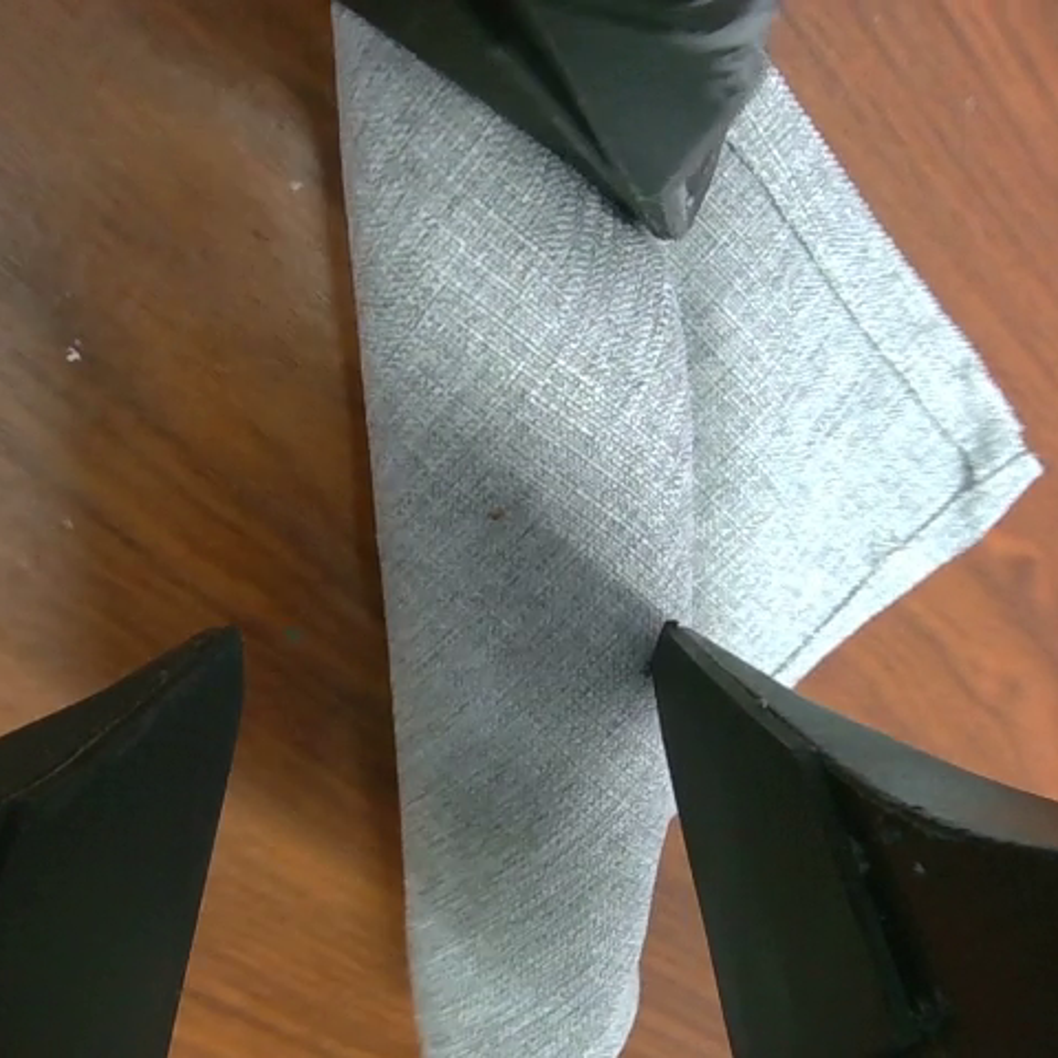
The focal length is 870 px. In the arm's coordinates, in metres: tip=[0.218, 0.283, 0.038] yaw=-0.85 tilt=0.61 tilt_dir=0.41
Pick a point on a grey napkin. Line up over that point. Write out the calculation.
Grey napkin: at (732, 430)
Going straight down, the gripper lands at: (430, 614)
Gap right in the image ≈ 0.062 m
Gap up in the image ≈ 0.032 m
Image right, in the arm's axes = (cos(yaw), sin(yaw)) = (cos(-0.85), sin(-0.85)) = (0.660, -0.751)
Image up, in the arm's axes = (-sin(yaw), cos(yaw)) = (0.751, 0.660)
Move = gap right · image right + gap up · image up = 0.062 · (0.660, -0.751) + 0.032 · (0.751, 0.660) = (0.065, -0.025) m
New position = tip + move = (0.218, 0.283) + (0.065, -0.025) = (0.283, 0.258) m
Distance to move = √(0.065² + (-0.025)²) = 0.070 m
Already lined up (within 0.02 m)? 0.070 ≥ 0.02, so no
